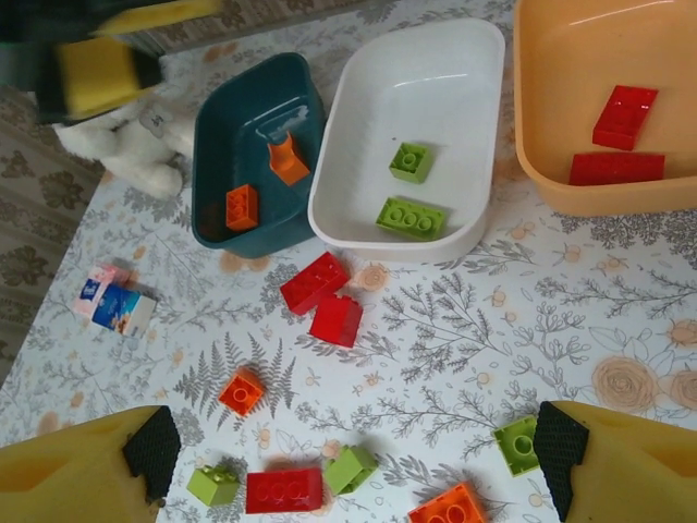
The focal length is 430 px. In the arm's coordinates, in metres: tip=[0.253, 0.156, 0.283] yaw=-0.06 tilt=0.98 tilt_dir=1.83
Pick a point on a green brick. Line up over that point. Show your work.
Green brick: pixel (349, 469)
Where the gripper would land: (506, 454)
Offset right in the image ≈ -0.118 m
Offset up in the image ≈ -0.007 m
Image right, in the arm's axes = (cos(yaw), sin(yaw)) = (cos(-0.06), sin(-0.06)) = (0.998, -0.060)
Image up, in the arm's axes = (-sin(yaw), cos(yaw)) = (0.060, 0.998)
Move = offset right × image right + offset up × image up = -0.118 × (0.998, -0.060) + (-0.007) × (0.060, 0.998) = (-0.118, 0.000) m
New position = tip + move = (0.253, 0.156) + (-0.118, 0.000) = (0.135, 0.156) m
Length of the move = √((-0.118)² + 0.000²) = 0.118 m
Lined up already (within 0.02 m)? 0.118 ≥ 0.02, so no
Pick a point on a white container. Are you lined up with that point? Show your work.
White container: pixel (436, 87)
Where the gripper would land: (506, 454)
Offset right in the image ≈ -0.012 m
Offset up in the image ≈ 0.369 m
Image right, in the arm's axes = (cos(yaw), sin(yaw)) = (cos(-0.06), sin(-0.06)) = (0.998, -0.060)
Image up, in the arm's axes = (-sin(yaw), cos(yaw)) = (0.060, 0.998)
Move = offset right × image right + offset up × image up = -0.012 × (0.998, -0.060) + 0.369 × (0.060, 0.998) = (0.010, 0.369) m
New position = tip + move = (0.253, 0.156) + (0.010, 0.369) = (0.263, 0.525) m
Length of the move = √(0.010² + 0.369²) = 0.369 m
Lined up (within 0.02 m)? 0.369 ≥ 0.02, so no
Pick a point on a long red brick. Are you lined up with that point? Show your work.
Long red brick: pixel (283, 490)
Where the gripper would land: (506, 454)
Offset right in the image ≈ -0.182 m
Offset up in the image ≈ -0.022 m
Image right, in the arm's axes = (cos(yaw), sin(yaw)) = (cos(-0.06), sin(-0.06)) = (0.998, -0.060)
Image up, in the arm's axes = (-sin(yaw), cos(yaw)) = (0.060, 0.998)
Move = offset right × image right + offset up × image up = -0.182 × (0.998, -0.060) + (-0.022) × (0.060, 0.998) = (-0.183, -0.011) m
New position = tip + move = (0.253, 0.156) + (-0.183, -0.011) = (0.070, 0.145) m
Length of the move = √((-0.183)² + (-0.011)²) = 0.183 m
Lined up (within 0.02 m)? 0.183 ≥ 0.02, so no
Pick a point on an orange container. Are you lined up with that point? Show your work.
Orange container: pixel (555, 120)
Where the gripper would land: (506, 454)
Offset right in the image ≈ 0.091 m
Offset up in the image ≈ 0.280 m
Image right, in the arm's axes = (cos(yaw), sin(yaw)) = (cos(-0.06), sin(-0.06)) = (0.998, -0.060)
Image up, in the arm's axes = (-sin(yaw), cos(yaw)) = (0.060, 0.998)
Move = offset right × image right + offset up × image up = 0.091 × (0.998, -0.060) + 0.280 × (0.060, 0.998) = (0.108, 0.274) m
New position = tip + move = (0.253, 0.156) + (0.108, 0.274) = (0.361, 0.430) m
Length of the move = √(0.108² + 0.274²) = 0.295 m
Lined up (within 0.02 m)? 0.295 ≥ 0.02, so no
